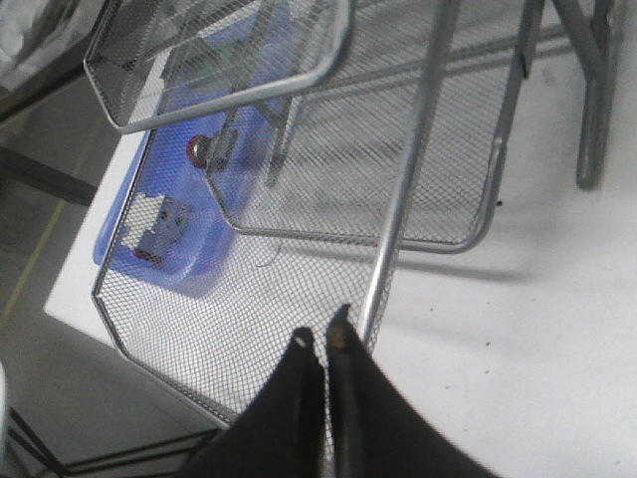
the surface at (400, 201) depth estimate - 18.7 centimeters
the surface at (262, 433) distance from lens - 7.1 centimeters
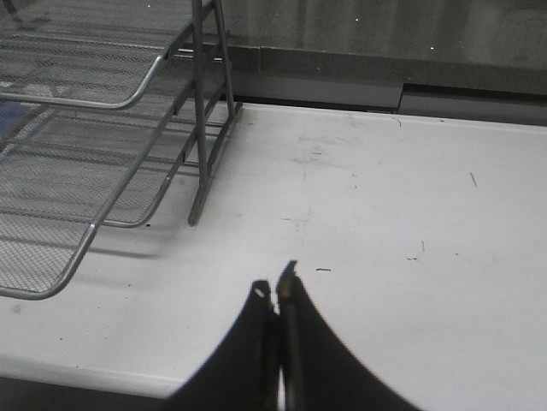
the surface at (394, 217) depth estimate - 49.5 centimeters
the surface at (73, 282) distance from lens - 41.0 centimeters
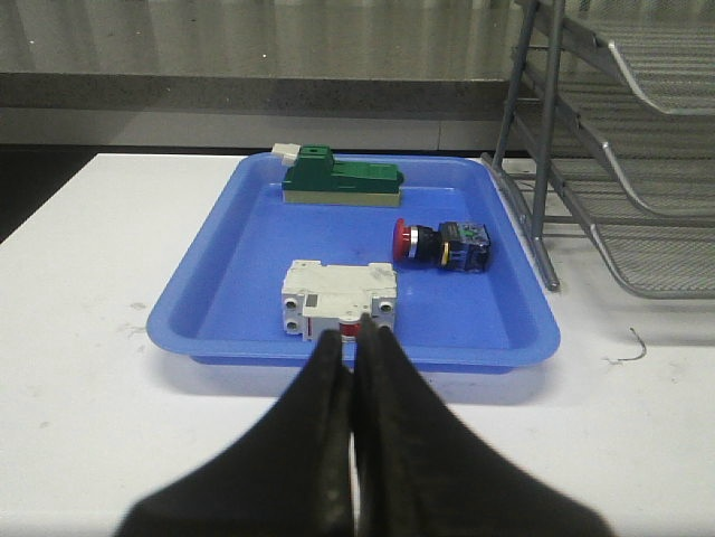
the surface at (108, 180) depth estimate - 60.9 centimeters
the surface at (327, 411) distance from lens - 8.6 centimeters
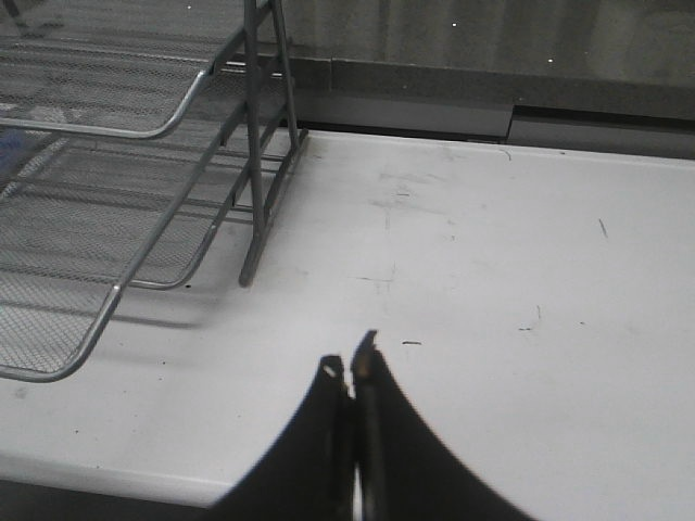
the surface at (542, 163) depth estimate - 64.8 centimeters
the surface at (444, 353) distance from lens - 42.2 centimeters
